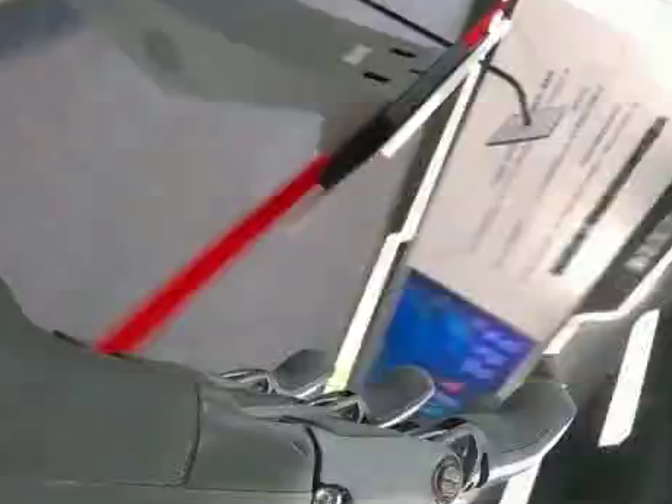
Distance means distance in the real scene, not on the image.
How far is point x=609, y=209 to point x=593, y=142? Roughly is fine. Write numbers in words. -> fifty-three centimetres
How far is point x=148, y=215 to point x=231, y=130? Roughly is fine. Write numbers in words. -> fifty centimetres
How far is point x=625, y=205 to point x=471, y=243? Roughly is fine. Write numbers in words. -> one hundred thirty-one centimetres
